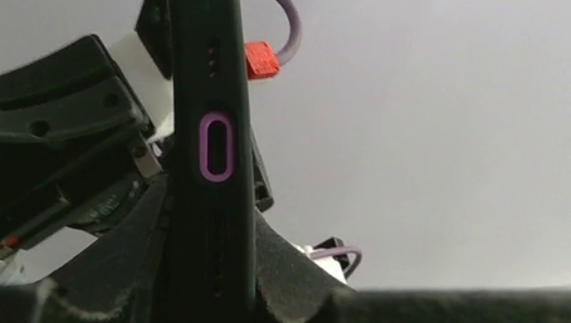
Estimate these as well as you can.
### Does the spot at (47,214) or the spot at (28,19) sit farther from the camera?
The spot at (28,19).

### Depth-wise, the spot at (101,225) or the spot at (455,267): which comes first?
The spot at (101,225).

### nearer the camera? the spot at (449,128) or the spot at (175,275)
The spot at (175,275).

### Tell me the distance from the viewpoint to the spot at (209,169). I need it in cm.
9.1 cm.

